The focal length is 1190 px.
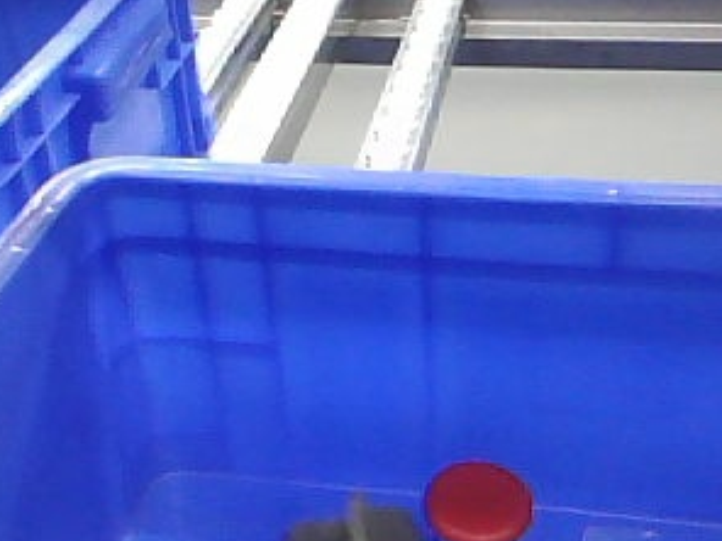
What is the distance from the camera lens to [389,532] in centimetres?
10.8

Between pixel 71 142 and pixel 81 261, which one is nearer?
pixel 81 261

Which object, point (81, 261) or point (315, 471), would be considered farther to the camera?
point (315, 471)

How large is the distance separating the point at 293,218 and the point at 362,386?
0.271ft

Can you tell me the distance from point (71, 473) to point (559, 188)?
0.708 feet

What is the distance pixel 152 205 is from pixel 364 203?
8.5 cm

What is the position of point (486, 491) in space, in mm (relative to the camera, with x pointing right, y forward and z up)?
(45, 424, -78)

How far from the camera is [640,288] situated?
0.437 m

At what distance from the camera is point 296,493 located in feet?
1.725

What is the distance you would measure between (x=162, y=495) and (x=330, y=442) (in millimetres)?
82

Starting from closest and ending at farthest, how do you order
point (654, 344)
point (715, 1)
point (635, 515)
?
point (654, 344)
point (635, 515)
point (715, 1)

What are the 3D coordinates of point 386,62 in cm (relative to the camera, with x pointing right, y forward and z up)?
(2.2, 105.3, 18.3)

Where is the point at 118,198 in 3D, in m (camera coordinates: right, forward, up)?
(-0.094, 0.462, 0.028)

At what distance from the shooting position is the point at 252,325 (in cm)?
48.4

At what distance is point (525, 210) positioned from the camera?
0.428 m

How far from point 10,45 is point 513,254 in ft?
1.598

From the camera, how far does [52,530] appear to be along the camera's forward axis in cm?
44.7

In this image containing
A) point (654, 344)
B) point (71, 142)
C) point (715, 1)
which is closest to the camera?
point (654, 344)

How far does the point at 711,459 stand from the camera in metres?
0.476

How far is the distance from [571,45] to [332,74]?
21.0 cm

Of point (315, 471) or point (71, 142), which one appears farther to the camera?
point (71, 142)

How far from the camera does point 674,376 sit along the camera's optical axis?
456 millimetres

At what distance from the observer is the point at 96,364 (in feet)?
1.571
